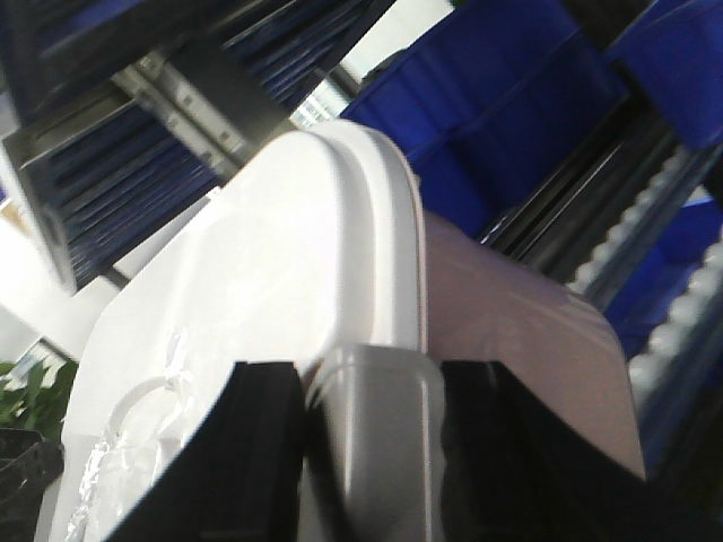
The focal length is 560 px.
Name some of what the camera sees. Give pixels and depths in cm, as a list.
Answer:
- white bin [507,317]: 18.7 cm

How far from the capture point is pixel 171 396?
0.20 meters

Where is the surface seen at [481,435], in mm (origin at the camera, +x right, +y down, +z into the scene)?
(19, 29, 90)

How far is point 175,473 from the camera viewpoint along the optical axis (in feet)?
0.26

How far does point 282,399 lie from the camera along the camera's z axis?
0.10m

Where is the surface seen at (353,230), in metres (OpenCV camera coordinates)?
(-0.002, -0.005, 0.137)

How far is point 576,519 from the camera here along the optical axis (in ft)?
0.22

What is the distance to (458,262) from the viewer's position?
180 millimetres

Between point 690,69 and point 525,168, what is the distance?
0.28m

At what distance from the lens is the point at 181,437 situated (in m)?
0.18

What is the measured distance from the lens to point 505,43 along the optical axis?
0.92 meters

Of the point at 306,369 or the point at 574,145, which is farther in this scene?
the point at 574,145

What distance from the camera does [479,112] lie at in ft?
2.97

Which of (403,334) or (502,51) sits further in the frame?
(502,51)

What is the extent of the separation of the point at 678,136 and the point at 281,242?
0.77 meters

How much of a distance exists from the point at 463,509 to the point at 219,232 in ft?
0.50

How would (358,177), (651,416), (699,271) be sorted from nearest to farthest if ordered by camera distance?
(358,177) < (651,416) < (699,271)
